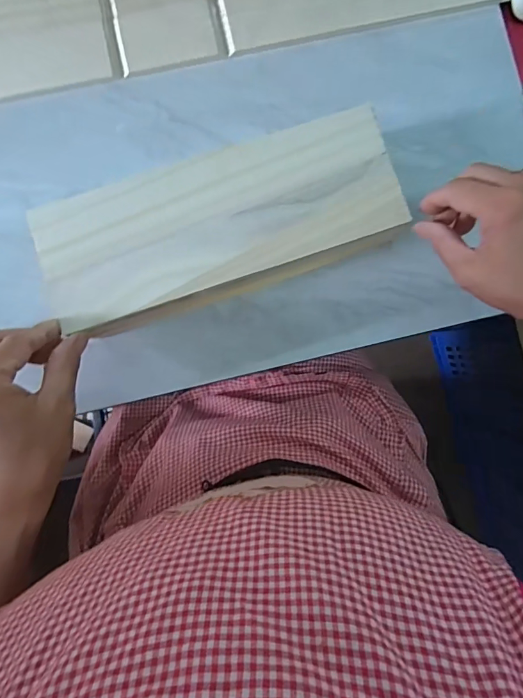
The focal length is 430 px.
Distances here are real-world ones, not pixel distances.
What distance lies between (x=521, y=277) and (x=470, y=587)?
0.184 metres

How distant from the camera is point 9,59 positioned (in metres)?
0.408

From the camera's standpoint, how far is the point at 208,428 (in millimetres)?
404

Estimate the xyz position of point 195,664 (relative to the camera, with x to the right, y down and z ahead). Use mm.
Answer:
(-20, 101, 150)

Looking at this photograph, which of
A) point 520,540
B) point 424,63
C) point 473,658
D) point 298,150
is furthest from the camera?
point 520,540

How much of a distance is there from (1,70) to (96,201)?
0.657 ft

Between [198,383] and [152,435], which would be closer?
[198,383]

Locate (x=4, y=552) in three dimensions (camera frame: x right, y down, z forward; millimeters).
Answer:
(-155, 122, 288)

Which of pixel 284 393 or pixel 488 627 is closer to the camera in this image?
pixel 488 627

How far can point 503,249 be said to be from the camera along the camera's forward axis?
0.844 ft

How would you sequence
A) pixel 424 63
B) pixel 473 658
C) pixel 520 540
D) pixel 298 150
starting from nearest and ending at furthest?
1. pixel 473 658
2. pixel 298 150
3. pixel 424 63
4. pixel 520 540

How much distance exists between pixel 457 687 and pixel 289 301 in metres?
0.289

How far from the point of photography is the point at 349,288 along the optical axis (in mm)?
386

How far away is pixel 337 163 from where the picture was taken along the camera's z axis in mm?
323

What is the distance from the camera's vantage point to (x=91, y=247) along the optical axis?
0.340 meters

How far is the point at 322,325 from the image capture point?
1.275 feet

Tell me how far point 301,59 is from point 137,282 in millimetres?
262

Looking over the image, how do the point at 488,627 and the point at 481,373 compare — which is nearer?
the point at 488,627

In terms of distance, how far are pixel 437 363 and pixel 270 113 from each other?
791 millimetres

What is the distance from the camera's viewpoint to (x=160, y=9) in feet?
1.276

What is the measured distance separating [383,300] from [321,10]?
283mm

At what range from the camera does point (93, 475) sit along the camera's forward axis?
1.443 feet

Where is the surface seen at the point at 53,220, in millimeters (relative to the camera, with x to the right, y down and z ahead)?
(-157, -99, 337)
